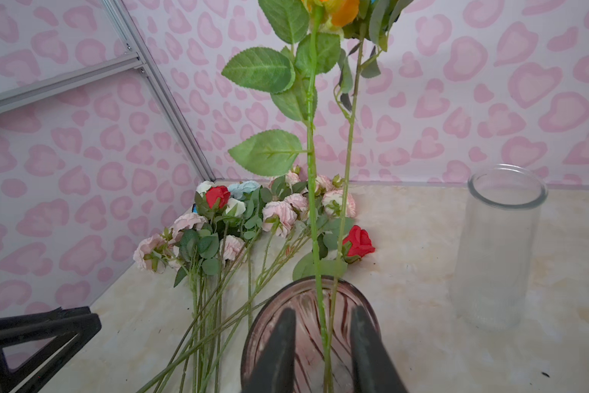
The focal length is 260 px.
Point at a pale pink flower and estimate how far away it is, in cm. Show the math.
Position in the image: (279, 209)
Edges: (262, 211), (294, 223)
Apparent span = sqrt((294 - 262)**2 + (223 - 211)**2) = 34 px
Physical span ~ 7.3 cm
Distance from the camera = focal length * physical span / apparent span = 260 * 7.3 / 34 = 55.8 cm
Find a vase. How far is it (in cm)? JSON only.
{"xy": [297, 295], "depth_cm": 20.8}
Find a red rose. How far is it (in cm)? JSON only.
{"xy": [362, 248], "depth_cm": 44.8}
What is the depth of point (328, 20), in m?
0.205
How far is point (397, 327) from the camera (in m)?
0.368
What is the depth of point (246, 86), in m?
0.185
